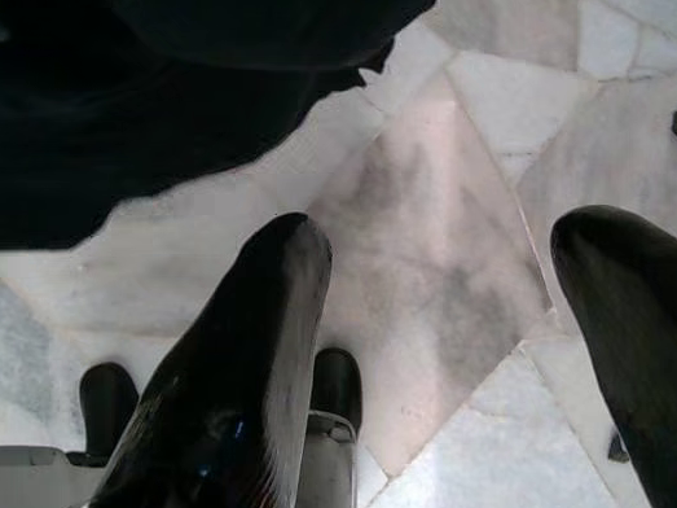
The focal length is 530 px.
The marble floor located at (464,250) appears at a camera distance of sixty-six centimetres.
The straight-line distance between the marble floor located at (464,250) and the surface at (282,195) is twenty-four centimetres.
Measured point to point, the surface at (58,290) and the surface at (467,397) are fifty-four centimetres apart.
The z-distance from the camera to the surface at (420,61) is sixty-seven centimetres.
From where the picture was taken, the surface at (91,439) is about sixty-five centimetres away.
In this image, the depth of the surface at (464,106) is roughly sixty-seven centimetres.
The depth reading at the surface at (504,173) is sixty-six centimetres.
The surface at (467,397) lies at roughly sixty-five centimetres from the camera.
